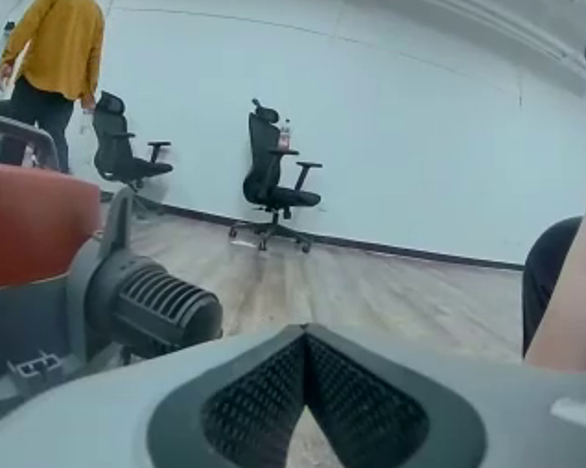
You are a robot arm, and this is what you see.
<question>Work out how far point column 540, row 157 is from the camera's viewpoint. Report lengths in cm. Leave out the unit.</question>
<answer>274.4</answer>
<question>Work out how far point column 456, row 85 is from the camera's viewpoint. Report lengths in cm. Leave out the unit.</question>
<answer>255.7</answer>
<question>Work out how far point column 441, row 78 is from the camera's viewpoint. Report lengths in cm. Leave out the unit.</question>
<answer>253.7</answer>
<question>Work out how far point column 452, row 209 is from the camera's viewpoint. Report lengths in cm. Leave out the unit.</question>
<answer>278.6</answer>
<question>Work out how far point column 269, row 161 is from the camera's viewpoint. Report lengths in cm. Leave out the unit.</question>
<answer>200.8</answer>
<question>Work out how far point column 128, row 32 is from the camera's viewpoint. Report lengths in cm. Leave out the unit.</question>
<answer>225.4</answer>
